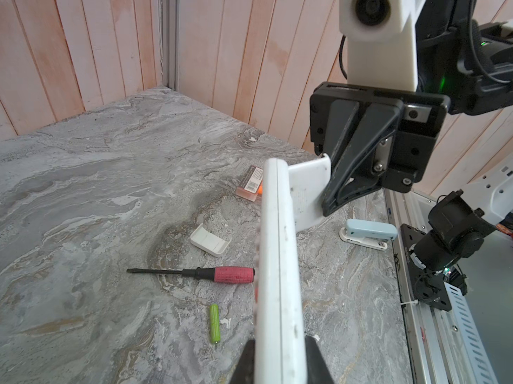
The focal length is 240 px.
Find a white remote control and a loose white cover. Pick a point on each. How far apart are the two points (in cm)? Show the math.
White remote control: pixel (280, 272), depth ~ 8.9 cm
Loose white cover: pixel (210, 240), depth ~ 36.9 cm
Gap across the image ~ 10.9 cm
Depth gap = 36.9 - 8.9 = 28.0 cm
Total distance = sqrt(gap across the image**2 + depth gap**2) = sqrt(10.9**2 + 28.0**2) = 30.0 cm
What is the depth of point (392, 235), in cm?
46.1
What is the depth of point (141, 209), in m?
0.372
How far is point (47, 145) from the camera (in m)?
0.401
